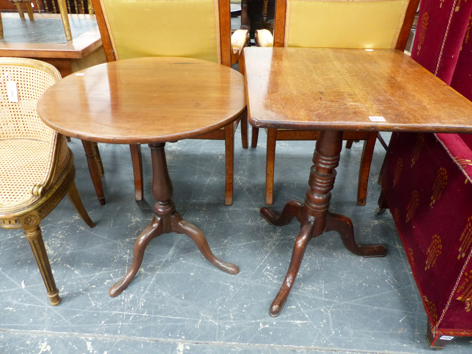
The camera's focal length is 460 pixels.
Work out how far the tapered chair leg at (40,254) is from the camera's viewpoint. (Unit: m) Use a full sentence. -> The camera's distance to the tapered chair leg at (40,254) comes out to 1.57m.
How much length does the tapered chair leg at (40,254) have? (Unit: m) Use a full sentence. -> The maximum extent of the tapered chair leg at (40,254) is roughly 0.32m.
